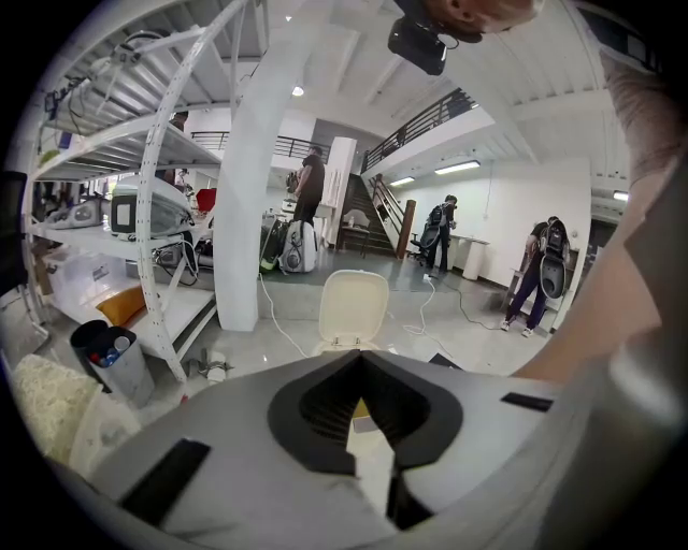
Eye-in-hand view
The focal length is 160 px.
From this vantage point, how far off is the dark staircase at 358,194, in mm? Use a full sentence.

Along the camera's viewing axis, the dark staircase at 358,194 is 4433 mm out.

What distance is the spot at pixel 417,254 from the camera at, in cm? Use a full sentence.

The camera is separated from the spot at pixel 417,254 by 361.8 cm.

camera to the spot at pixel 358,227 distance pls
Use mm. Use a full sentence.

From where the picture was taken, the spot at pixel 358,227 is about 2434 mm away.

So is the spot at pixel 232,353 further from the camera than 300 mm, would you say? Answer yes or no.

Yes

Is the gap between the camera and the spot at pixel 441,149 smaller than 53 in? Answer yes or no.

No

